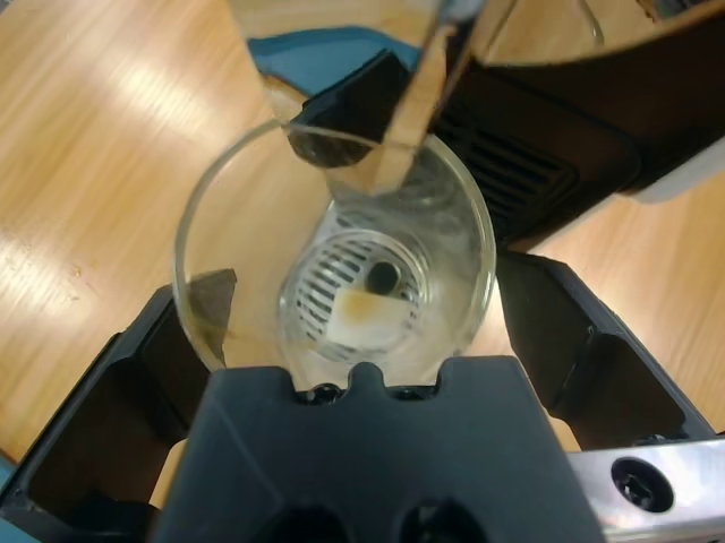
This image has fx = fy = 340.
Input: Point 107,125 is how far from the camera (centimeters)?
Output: Approximately 20.4 cm.
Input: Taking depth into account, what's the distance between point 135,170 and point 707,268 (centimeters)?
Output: Around 32.0 cm.
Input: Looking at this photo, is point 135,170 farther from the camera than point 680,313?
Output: yes
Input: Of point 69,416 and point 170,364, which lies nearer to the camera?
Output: Closer: point 69,416
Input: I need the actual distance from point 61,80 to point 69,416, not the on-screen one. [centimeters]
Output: That's roughly 26.7 cm.
